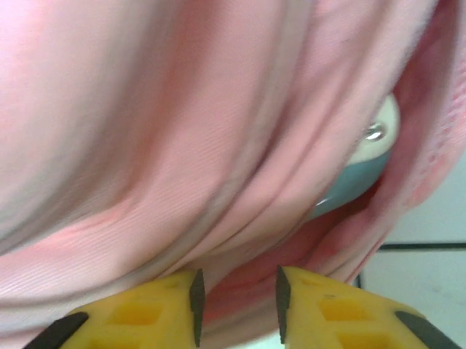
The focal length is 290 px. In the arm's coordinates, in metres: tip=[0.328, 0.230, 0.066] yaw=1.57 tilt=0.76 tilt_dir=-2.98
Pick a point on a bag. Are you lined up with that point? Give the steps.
Bag: pixel (211, 167)
Spot straight below the gripper: (244, 281)
Error right in the image ≈ -0.003 m
Error up in the image ≈ 0.031 m
Image right, in the arm's axes = (cos(yaw), sin(yaw)) = (cos(1.57), sin(1.57)) = (0.001, 1.000)
Image up, in the arm's axes = (-sin(yaw), cos(yaw)) = (-1.000, 0.001)
Move = error right * image right + error up * image up = -0.003 * (0.001, 1.000) + 0.031 * (-1.000, 0.001) = (-0.031, -0.003) m
New position = tip + move = (0.328, 0.230) + (-0.031, -0.003) = (0.297, 0.227) m
Distance to move = sqrt((-0.031)^2 + (-0.003)^2) = 0.031 m
Lined up (within 0.02 m)? 0.031 >= 0.02, so no
